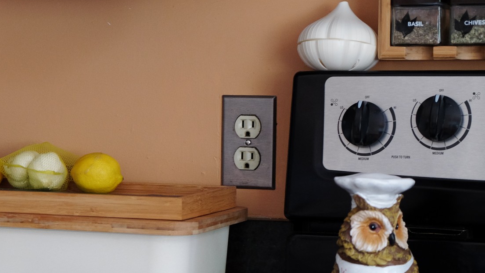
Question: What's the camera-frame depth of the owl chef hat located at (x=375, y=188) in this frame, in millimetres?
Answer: It's about 1161 mm away.

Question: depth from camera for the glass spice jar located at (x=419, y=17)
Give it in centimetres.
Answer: Somewhere near 129.4 cm.

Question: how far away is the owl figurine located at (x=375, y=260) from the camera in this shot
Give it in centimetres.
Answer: The owl figurine located at (x=375, y=260) sits about 116.7 cm away.

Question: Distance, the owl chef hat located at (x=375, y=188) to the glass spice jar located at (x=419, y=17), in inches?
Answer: It's about 9.5 in.

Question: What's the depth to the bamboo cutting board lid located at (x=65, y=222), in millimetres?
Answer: Maybe 1276 mm.

